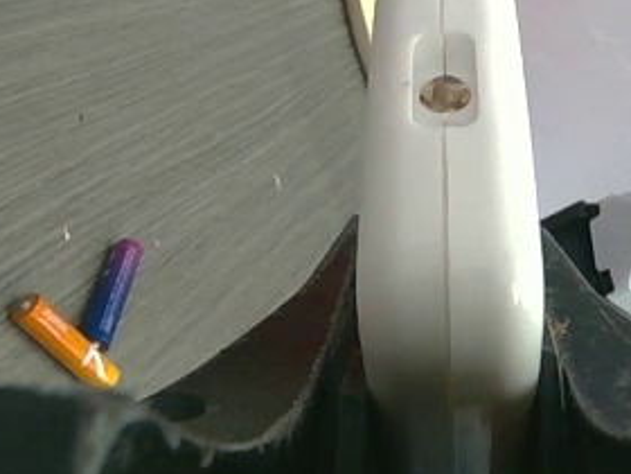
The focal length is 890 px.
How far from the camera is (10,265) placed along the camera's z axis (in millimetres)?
301

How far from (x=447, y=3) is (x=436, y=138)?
0.070ft

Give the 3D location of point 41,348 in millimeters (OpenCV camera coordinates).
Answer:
(-85, 34, 306)

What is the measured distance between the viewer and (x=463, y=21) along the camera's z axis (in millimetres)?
104

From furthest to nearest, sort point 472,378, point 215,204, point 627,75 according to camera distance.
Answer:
point 627,75 → point 215,204 → point 472,378

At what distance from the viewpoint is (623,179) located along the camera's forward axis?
800 mm

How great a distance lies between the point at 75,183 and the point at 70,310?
1.79 inches

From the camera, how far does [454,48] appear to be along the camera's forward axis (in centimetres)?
10.2

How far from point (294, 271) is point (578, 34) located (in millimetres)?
436

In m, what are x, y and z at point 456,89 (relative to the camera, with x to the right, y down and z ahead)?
(0.016, -0.017, 0.099)

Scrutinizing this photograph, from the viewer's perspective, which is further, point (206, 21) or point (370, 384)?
point (206, 21)

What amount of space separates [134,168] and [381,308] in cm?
29.1

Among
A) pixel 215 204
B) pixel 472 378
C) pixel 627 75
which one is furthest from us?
pixel 627 75

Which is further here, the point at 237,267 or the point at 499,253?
the point at 237,267

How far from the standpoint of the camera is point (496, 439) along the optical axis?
0.089m

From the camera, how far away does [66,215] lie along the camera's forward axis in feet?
1.075

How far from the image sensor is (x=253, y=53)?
473 mm

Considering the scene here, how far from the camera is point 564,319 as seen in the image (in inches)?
3.88

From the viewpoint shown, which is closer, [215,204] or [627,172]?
[215,204]

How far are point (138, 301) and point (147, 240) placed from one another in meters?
0.025

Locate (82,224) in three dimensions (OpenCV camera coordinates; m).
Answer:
(-0.081, -0.005, 0.334)

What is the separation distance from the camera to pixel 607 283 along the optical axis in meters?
0.473
